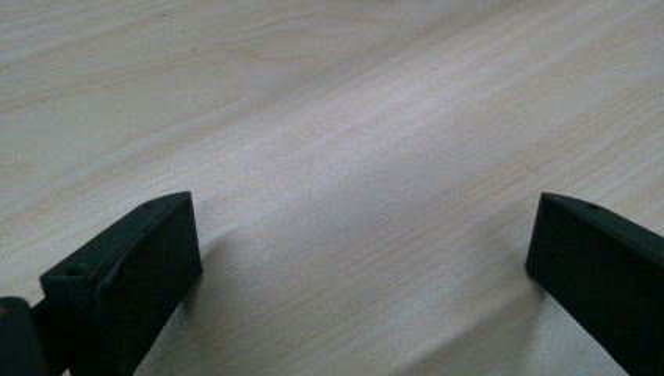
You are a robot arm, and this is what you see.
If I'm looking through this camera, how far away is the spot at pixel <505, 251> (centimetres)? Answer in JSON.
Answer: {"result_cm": 10.1}
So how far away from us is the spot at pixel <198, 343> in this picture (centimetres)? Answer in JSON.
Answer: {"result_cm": 9.1}
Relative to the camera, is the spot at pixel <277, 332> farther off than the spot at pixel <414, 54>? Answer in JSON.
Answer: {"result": false}
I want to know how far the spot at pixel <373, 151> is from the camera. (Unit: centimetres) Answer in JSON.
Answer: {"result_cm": 11.6}
